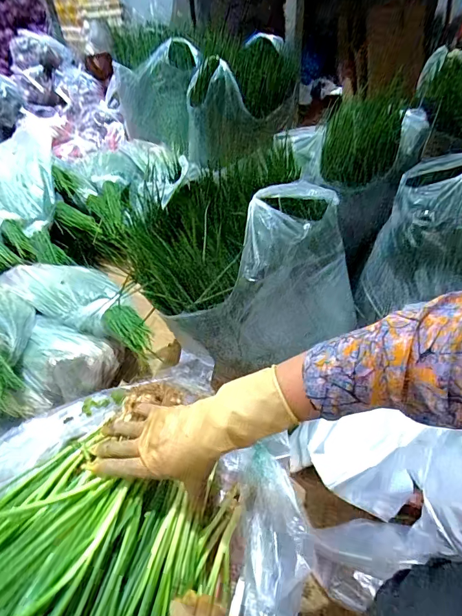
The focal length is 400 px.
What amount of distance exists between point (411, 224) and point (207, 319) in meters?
0.423

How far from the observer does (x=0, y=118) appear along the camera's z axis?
214.7cm

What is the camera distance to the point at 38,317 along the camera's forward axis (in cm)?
103.3

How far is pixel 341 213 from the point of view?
921 millimetres

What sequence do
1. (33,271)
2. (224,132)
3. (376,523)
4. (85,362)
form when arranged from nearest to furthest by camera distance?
(376,523) < (85,362) < (33,271) < (224,132)

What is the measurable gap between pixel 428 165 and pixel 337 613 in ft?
2.663

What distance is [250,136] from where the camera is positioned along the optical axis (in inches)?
66.95

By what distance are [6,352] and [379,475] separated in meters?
0.730

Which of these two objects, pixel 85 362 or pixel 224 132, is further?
pixel 224 132

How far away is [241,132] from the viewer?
1581 mm

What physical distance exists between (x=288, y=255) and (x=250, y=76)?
4.730 feet

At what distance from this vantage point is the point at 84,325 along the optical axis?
1006 millimetres

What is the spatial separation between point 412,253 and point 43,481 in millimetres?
715

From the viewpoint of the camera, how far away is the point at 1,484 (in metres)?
0.494

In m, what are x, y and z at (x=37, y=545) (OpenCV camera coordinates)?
(-0.187, 0.230, 0.384)

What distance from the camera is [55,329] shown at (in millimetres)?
1004

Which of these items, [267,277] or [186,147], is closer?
[267,277]

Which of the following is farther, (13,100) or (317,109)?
(13,100)

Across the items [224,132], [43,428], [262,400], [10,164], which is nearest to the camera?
[262,400]

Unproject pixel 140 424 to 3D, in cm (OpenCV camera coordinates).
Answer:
(-10.2, 13.2, 44.8)

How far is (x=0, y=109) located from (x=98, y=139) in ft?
2.031

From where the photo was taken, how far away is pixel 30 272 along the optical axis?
113.2 cm

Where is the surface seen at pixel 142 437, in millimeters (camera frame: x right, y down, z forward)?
(-96, 139, 429)
